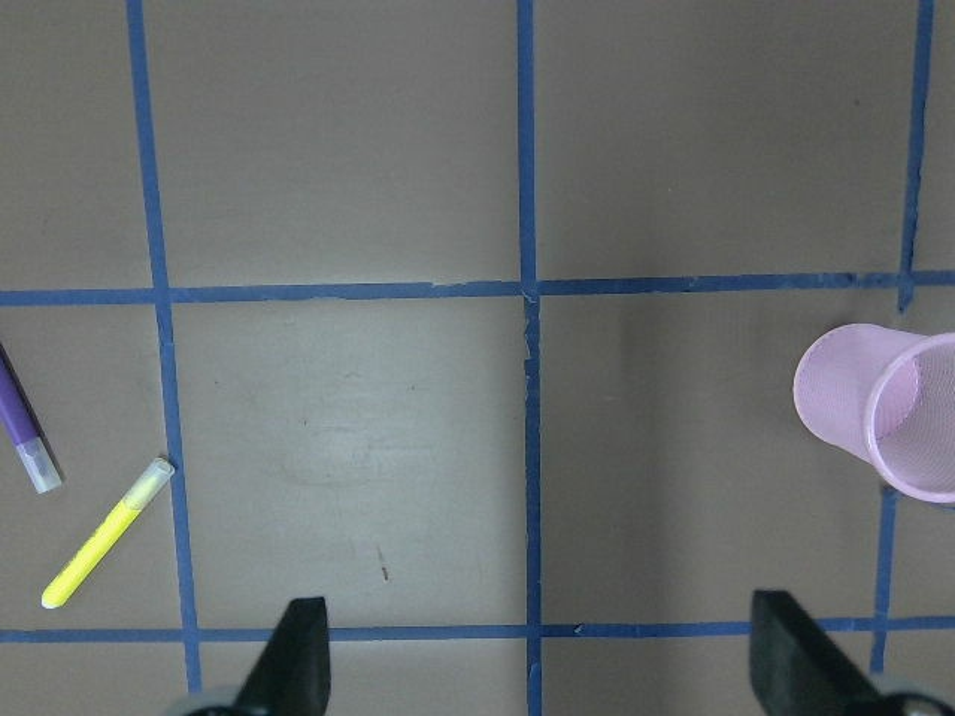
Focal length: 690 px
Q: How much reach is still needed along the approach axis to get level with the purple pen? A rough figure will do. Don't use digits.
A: twelve inches
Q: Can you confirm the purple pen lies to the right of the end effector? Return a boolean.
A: false
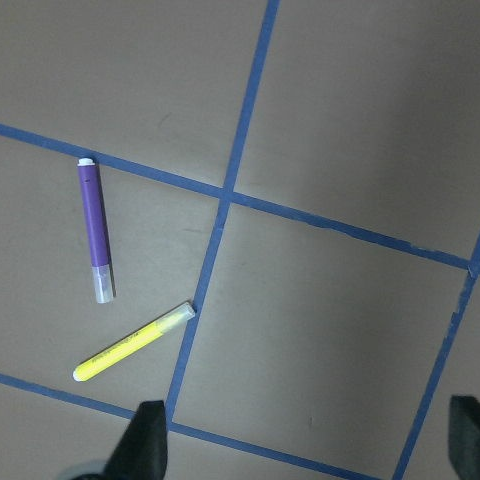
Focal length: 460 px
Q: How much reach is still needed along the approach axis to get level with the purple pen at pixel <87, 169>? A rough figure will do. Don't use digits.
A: ten inches
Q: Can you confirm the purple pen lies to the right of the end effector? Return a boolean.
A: false
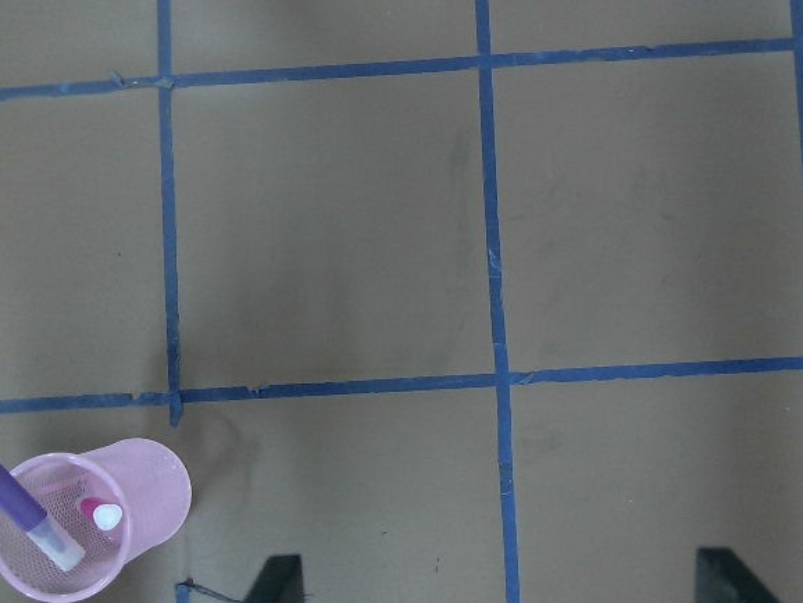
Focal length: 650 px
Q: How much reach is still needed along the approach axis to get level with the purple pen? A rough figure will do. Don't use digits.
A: seven inches
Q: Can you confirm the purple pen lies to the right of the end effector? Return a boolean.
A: false
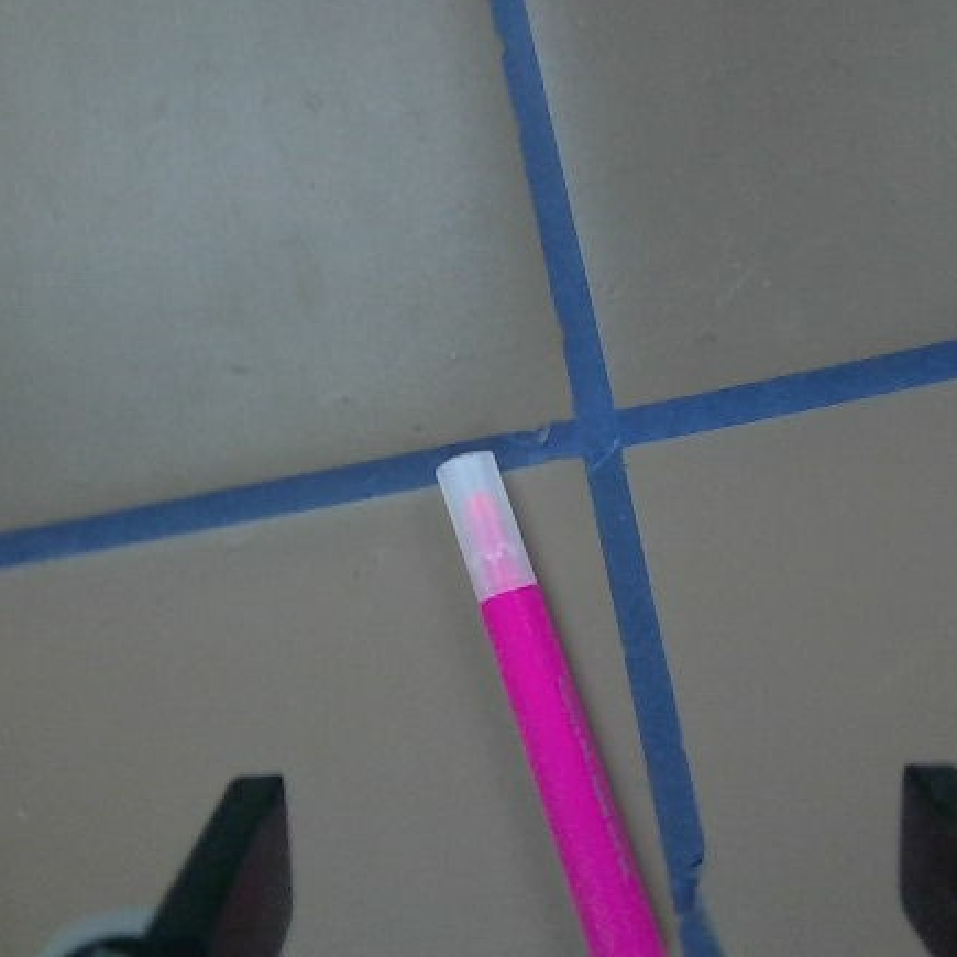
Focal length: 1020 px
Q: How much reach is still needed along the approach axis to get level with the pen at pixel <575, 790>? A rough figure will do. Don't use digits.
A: three inches
